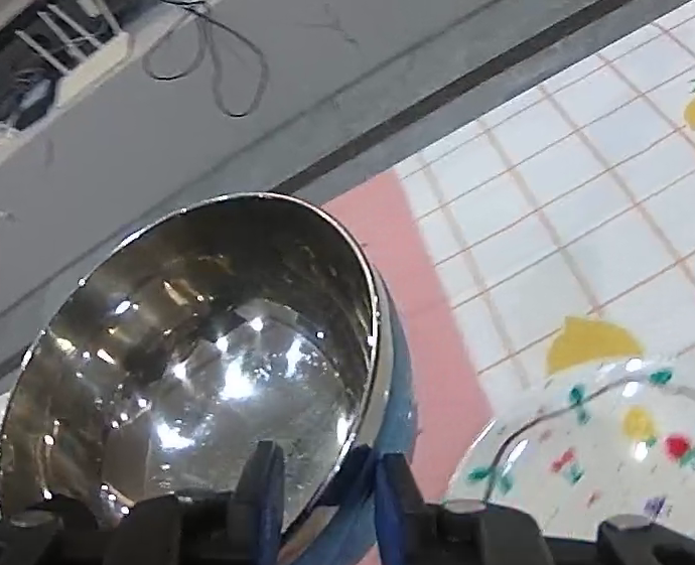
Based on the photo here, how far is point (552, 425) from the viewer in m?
0.338

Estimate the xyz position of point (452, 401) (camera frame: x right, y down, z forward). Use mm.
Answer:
(54, 61, 385)

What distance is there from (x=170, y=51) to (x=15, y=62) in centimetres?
48.3

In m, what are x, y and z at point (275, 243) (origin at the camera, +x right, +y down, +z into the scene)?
(-0.019, -0.010, 0.200)

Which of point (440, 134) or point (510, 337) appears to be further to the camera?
point (440, 134)

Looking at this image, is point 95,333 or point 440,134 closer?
point 95,333

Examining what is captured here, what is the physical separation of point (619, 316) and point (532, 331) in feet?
0.155

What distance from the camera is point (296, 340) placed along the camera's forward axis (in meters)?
0.205

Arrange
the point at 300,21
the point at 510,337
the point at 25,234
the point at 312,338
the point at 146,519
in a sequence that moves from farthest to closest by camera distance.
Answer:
the point at 25,234, the point at 300,21, the point at 510,337, the point at 312,338, the point at 146,519

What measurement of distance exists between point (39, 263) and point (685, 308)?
1.577 m

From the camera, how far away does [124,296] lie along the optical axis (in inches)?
8.39

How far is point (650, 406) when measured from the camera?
1.038 feet

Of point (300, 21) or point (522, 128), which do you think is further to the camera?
point (300, 21)

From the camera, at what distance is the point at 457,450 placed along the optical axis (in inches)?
14.32

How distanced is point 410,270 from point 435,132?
84.4cm

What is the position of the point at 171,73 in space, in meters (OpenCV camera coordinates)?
(-0.343, -0.411, 1.418)

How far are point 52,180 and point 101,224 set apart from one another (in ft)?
0.496

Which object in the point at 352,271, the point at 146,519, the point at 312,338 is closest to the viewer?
the point at 146,519

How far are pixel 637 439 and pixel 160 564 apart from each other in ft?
0.915

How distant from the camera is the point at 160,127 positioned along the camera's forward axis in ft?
4.897

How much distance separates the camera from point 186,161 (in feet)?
5.089

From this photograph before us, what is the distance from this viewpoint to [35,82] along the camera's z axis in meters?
1.582

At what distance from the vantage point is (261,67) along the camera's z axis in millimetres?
1452
